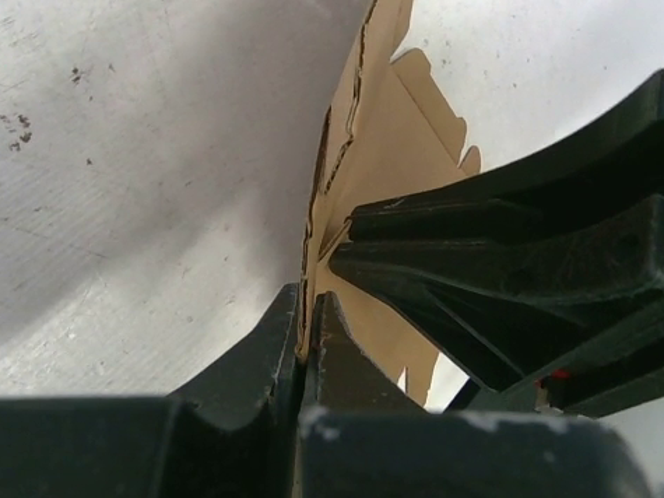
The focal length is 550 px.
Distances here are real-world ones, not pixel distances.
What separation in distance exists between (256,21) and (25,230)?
0.384ft

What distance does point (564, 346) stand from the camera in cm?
16.7

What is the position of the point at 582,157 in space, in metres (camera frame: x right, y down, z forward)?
(0.072, -0.026, 0.157)

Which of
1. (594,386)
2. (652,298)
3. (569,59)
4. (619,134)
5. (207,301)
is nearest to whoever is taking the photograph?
(652,298)

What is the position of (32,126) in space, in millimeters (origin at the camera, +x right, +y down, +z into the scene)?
(-96, -39, 173)

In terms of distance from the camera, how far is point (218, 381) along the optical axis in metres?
0.085

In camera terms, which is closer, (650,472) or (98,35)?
(98,35)

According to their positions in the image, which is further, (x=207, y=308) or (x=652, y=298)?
(x=207, y=308)

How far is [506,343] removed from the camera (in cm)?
18.7

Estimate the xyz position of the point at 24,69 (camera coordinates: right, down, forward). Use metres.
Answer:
(-0.096, -0.056, 0.169)

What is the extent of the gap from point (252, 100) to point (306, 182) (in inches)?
1.76

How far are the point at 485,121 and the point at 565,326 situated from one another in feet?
0.624

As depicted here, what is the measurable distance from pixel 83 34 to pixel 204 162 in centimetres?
6.1

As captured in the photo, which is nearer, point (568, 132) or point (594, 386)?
point (594, 386)

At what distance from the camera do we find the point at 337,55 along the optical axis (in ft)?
0.812

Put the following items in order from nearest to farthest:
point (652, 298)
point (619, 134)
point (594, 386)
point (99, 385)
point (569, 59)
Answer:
point (652, 298), point (619, 134), point (594, 386), point (99, 385), point (569, 59)

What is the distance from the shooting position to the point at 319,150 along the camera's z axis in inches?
9.75

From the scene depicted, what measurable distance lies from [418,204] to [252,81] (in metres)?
0.087

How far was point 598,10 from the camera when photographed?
1.301 ft

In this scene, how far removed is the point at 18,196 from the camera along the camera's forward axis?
0.174m

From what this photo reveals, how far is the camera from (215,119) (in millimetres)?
214

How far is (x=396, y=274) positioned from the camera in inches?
7.59

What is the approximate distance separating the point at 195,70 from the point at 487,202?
117mm
